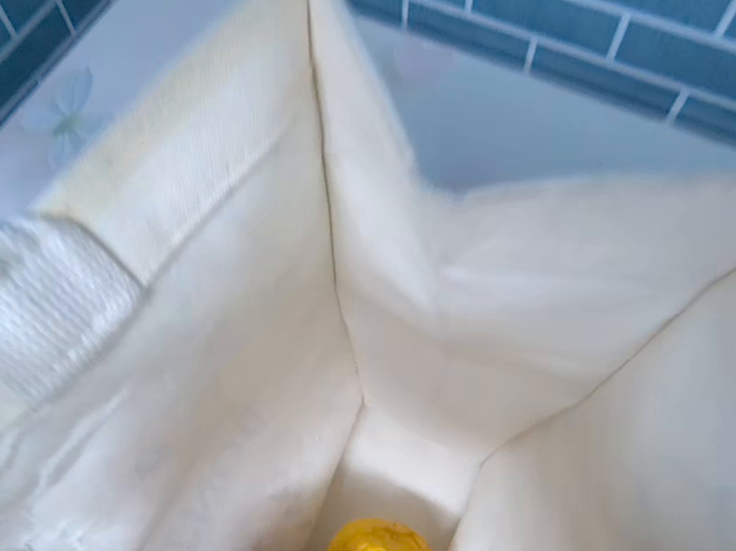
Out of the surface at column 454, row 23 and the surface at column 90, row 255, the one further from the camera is the surface at column 454, row 23.
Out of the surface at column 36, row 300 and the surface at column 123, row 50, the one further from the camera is the surface at column 123, row 50.
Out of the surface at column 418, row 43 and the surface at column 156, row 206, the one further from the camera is the surface at column 418, row 43.
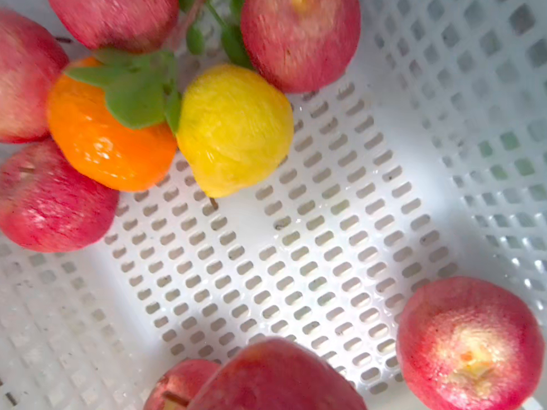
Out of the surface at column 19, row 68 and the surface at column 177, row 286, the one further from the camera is the surface at column 177, row 286.
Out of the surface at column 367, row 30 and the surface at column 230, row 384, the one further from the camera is the surface at column 367, row 30.
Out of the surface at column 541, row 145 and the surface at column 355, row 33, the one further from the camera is the surface at column 355, row 33.
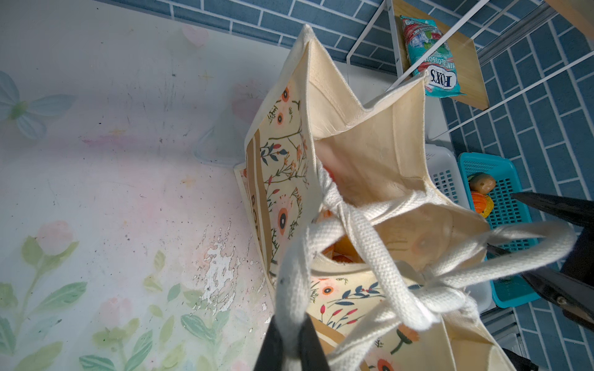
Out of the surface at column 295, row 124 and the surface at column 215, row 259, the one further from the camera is the surface at column 215, row 259.
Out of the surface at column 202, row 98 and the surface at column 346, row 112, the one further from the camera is the surface at column 202, row 98.
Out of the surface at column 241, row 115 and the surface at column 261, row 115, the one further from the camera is the surface at column 241, row 115.
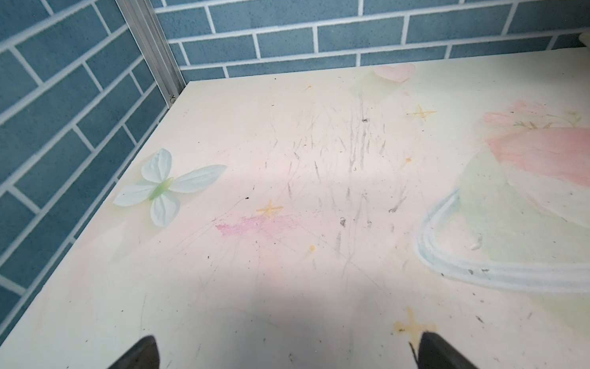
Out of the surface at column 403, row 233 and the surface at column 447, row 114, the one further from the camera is the surface at column 447, row 114.
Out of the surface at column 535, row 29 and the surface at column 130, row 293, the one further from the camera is the surface at column 535, row 29.
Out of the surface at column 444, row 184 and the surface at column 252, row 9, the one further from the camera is the surface at column 252, row 9.
